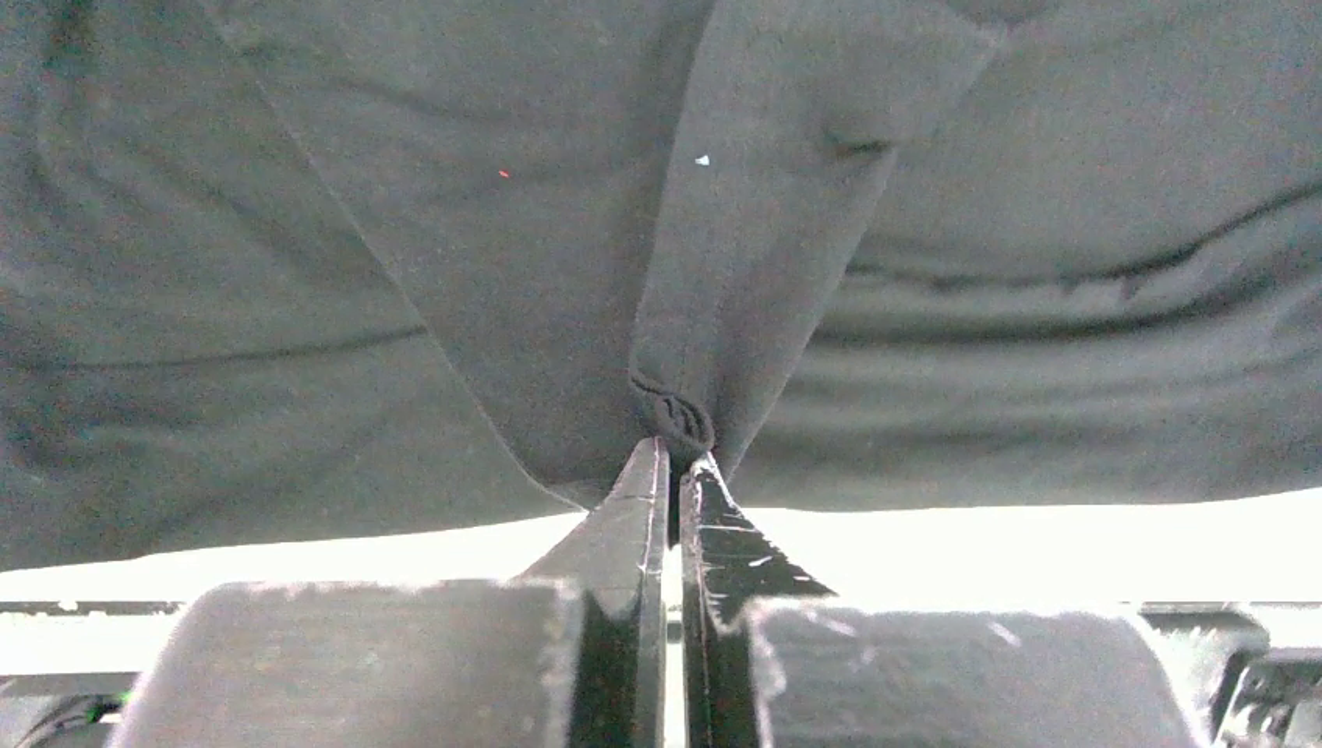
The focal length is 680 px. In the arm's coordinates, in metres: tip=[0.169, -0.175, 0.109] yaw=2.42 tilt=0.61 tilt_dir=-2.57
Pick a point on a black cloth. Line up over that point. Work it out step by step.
Black cloth: pixel (618, 172)
Where the gripper would land: (623, 358)
Gap right in the picture ≈ 0.000 m
Gap up in the picture ≈ 0.062 m
Picture right, in the arm's axes = (cos(yaw), sin(yaw)) = (cos(2.42), sin(2.42)) = (-0.751, 0.661)
Picture up, in the arm's axes = (-sin(yaw), cos(yaw)) = (-0.661, -0.751)
Move = gap right × picture right + gap up × picture up = 0.000 × (-0.751, 0.661) + 0.062 × (-0.661, -0.751) = (-0.041, -0.047) m
Target = tip + move = (0.169, -0.175) + (-0.041, -0.047) = (0.128, -0.222) m
Length of the move = √((-0.041)² + (-0.047)²) = 0.062 m
Lined up already (within 0.02 m)? 0.062 ≥ 0.02, so no
